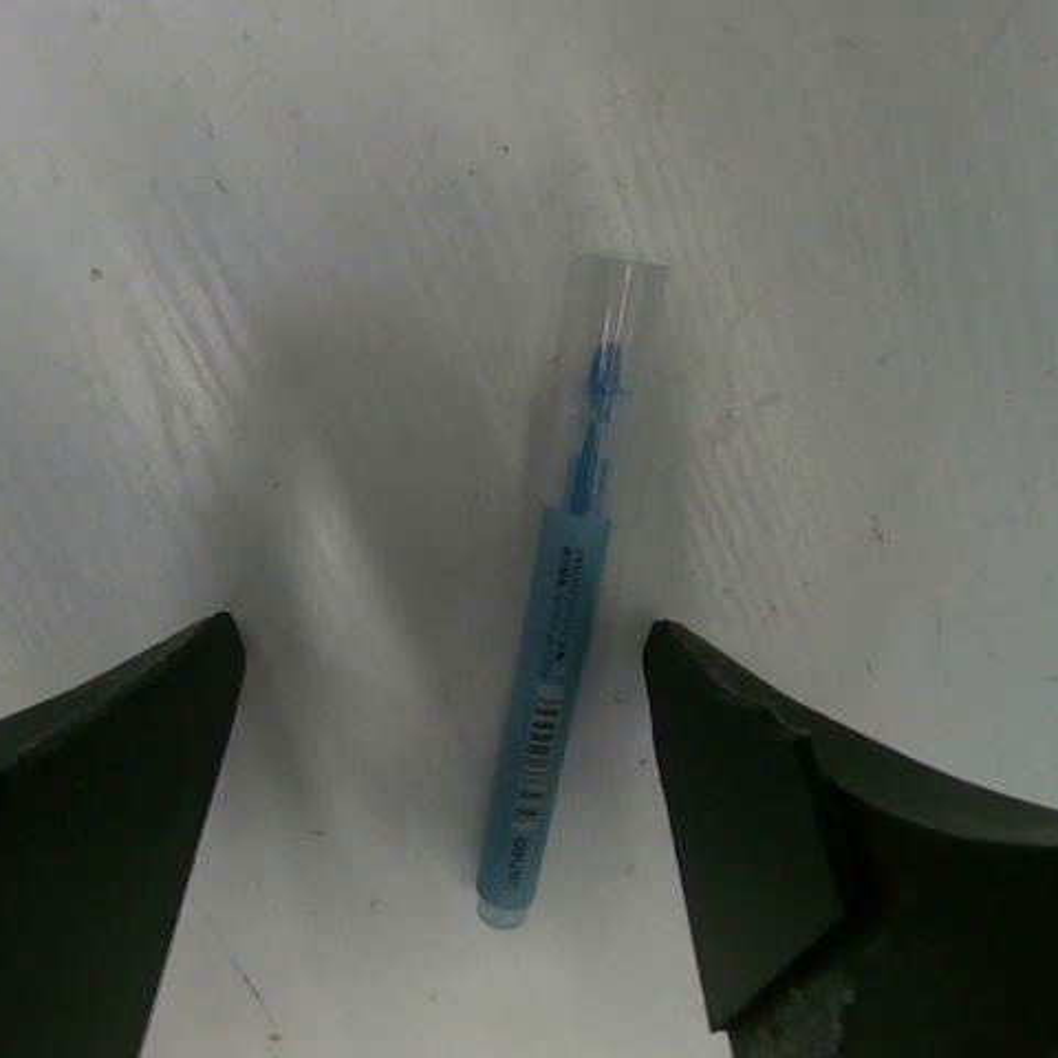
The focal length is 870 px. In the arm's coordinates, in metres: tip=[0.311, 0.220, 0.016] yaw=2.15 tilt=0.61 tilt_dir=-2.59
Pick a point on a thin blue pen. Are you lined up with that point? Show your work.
Thin blue pen: pixel (560, 662)
Where the gripper would land if lowered straight down: (440, 633)
Error right in the picture ≈ 0.021 m
Error up in the picture ≈ -0.001 m
Picture right, in the arm's axes = (cos(yaw), sin(yaw)) = (cos(2.15), sin(2.15)) = (-0.547, 0.837)
Picture up, in the arm's axes = (-sin(yaw), cos(yaw)) = (-0.837, -0.547)
Move = error right × picture right + error up × picture up = 0.021 × (-0.547, 0.837) + (-0.001) × (-0.837, -0.547) = (-0.011, 0.018) m
New position = tip + move = (0.311, 0.220) + (-0.011, 0.018) = (0.300, 0.238) m
Distance to move = √((-0.011)² + 0.018²) = 0.021 m
Lined up (within 0.02 m)? 0.021 ≥ 0.02, so no
